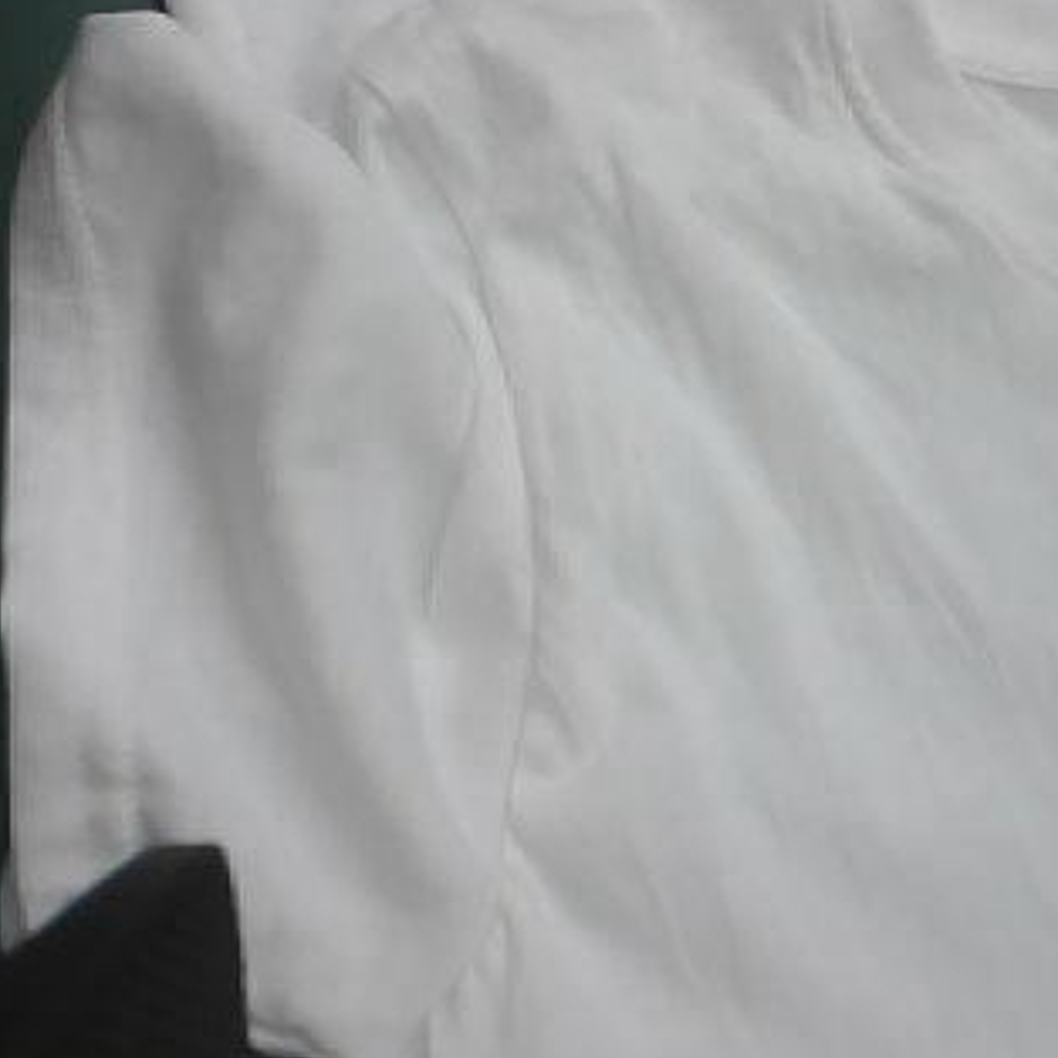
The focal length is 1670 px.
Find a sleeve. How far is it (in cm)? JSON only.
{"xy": [261, 478], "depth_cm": 29.5}
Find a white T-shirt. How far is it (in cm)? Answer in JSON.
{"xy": [826, 444], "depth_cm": 33.5}
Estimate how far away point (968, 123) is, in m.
0.365
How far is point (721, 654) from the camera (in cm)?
31.5
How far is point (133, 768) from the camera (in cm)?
27.6
